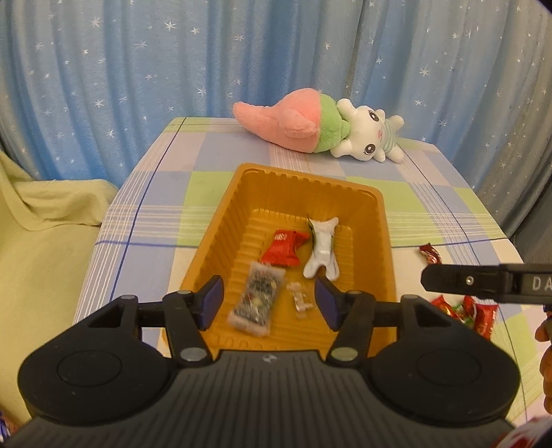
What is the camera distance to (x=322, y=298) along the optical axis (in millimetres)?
122

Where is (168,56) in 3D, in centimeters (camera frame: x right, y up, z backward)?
(-27.3, 43.8, -55.5)

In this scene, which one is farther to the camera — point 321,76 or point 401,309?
point 321,76

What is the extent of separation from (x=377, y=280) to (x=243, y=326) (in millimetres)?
156

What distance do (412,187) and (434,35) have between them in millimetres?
483

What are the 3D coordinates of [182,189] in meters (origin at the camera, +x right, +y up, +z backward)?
(-0.150, 0.049, -0.424)

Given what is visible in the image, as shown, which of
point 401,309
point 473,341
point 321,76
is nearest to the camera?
point 473,341

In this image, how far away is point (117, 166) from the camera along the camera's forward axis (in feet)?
2.559

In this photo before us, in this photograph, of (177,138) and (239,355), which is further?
(177,138)

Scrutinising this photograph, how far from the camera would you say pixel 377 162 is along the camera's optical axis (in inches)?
21.53

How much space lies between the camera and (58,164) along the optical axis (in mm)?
752

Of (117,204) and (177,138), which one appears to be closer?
(117,204)

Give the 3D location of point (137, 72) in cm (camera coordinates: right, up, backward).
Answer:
(-37.8, 41.7, -57.9)

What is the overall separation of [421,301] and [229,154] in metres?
0.481

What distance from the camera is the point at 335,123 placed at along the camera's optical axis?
466mm

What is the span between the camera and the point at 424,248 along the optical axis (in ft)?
1.172

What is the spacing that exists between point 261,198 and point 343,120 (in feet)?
0.869

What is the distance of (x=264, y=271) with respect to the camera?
29.8 cm

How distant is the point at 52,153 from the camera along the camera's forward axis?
713mm

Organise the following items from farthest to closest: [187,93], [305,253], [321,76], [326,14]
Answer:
[187,93], [321,76], [326,14], [305,253]

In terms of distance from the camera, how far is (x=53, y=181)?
691 millimetres

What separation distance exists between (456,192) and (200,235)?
0.571m

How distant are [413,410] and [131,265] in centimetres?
35.0
